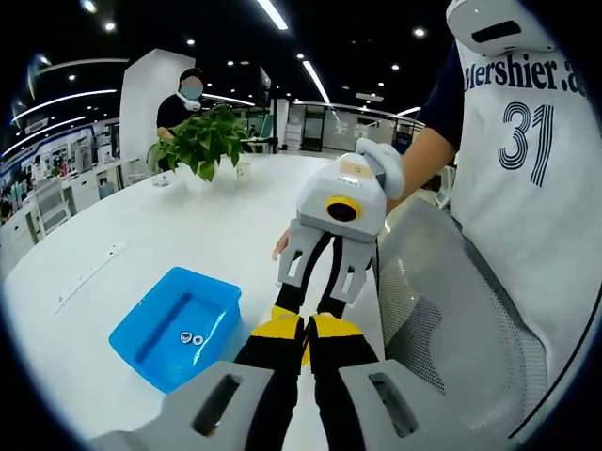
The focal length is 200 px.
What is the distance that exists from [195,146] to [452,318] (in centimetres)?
78.2

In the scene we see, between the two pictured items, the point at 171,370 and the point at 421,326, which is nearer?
the point at 171,370

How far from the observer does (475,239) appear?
0.20m

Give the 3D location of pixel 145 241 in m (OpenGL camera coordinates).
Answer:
(-0.392, -0.035, -0.373)

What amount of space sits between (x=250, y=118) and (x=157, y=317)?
19.905 ft

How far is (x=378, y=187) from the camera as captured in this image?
0.15 m

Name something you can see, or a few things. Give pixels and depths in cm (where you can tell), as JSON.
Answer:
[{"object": "potted plant", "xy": [199, 141], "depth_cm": 53.4}, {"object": "numbered shirt", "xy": [517, 141]}]

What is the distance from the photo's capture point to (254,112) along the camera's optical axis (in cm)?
506.8

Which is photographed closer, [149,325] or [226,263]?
[149,325]

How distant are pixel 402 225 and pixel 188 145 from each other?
67.7 centimetres

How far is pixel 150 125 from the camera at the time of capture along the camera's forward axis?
1.99m

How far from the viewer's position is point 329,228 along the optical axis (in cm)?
18.1

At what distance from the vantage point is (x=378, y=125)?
512.9 centimetres

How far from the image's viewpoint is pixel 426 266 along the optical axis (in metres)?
0.29

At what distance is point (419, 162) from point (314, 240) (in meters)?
0.23

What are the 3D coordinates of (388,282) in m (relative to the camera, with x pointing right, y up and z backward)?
(0.158, -0.104, -0.346)

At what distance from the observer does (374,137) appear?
17.338 feet
